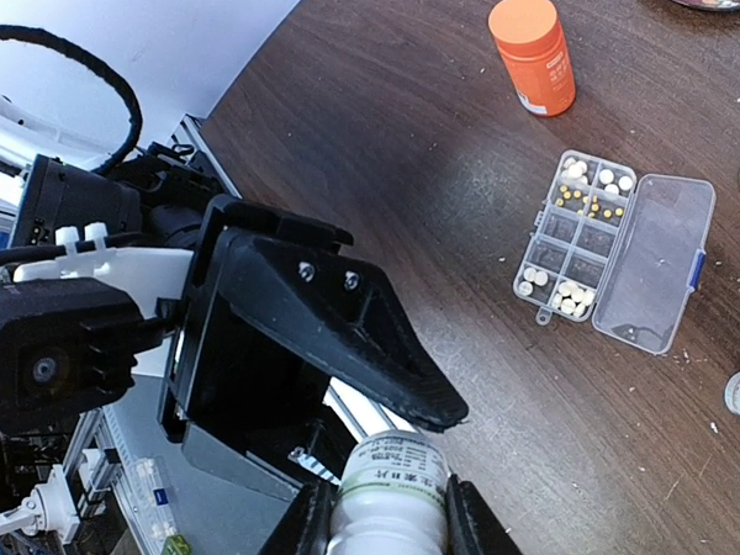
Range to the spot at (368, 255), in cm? I'd say 40.6cm.
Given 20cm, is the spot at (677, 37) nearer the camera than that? no
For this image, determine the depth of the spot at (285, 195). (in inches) 18.9in.
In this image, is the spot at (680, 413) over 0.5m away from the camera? no
